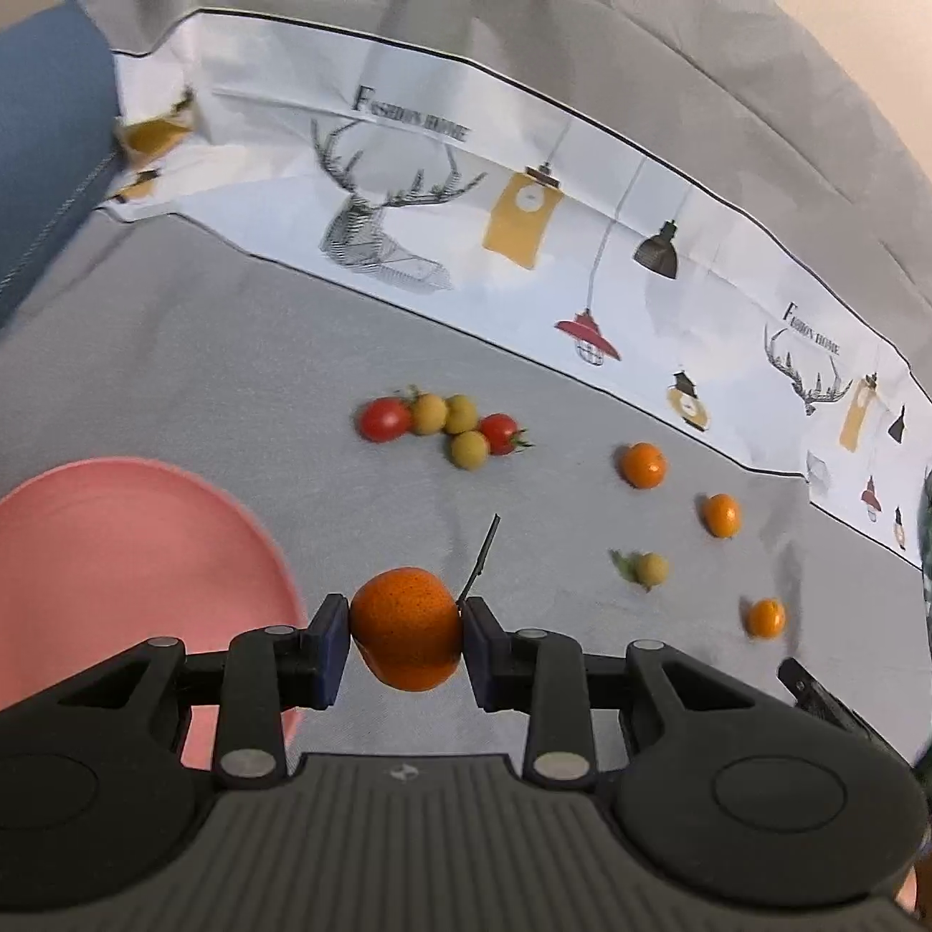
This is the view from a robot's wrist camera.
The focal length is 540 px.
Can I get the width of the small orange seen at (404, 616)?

~2.8cm

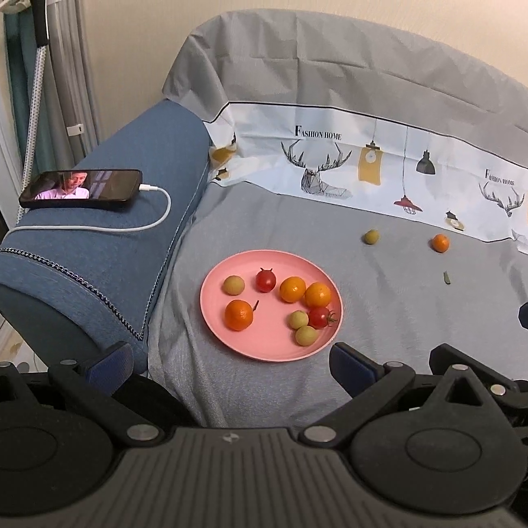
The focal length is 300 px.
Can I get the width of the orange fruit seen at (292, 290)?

~3.7cm

